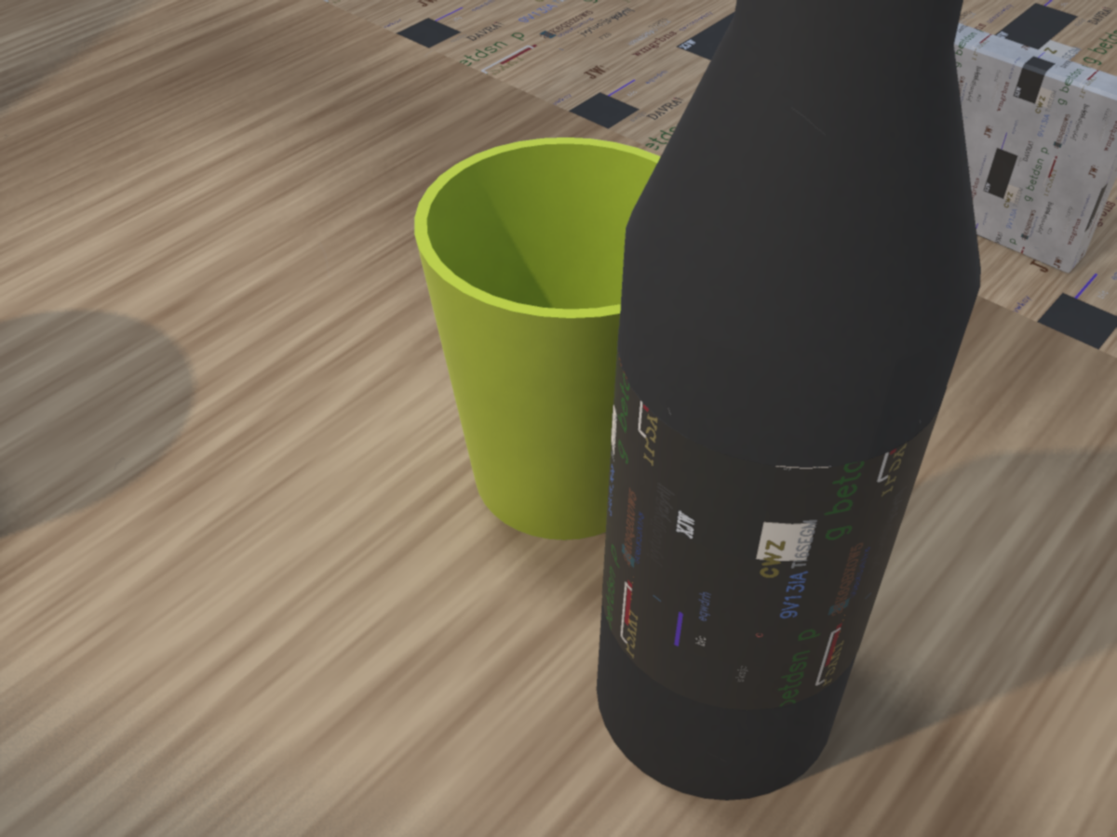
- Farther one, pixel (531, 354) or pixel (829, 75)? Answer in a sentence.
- As for pixel (531, 354) and pixel (829, 75), the farther away is pixel (531, 354).
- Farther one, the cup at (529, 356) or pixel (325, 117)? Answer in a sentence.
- As for the cup at (529, 356) and pixel (325, 117), the farther away is pixel (325, 117).
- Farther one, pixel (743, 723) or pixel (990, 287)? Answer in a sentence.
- As for pixel (743, 723) and pixel (990, 287), the farther away is pixel (990, 287).
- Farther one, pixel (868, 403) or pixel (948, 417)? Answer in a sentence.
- As for pixel (868, 403) and pixel (948, 417), the farther away is pixel (948, 417).
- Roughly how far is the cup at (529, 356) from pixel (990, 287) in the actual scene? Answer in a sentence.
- Going straight from the cup at (529, 356) to pixel (990, 287) covers 1.410 metres.
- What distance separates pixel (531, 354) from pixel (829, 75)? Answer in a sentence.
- From pixel (531, 354) to pixel (829, 75) it is 0.122 metres.
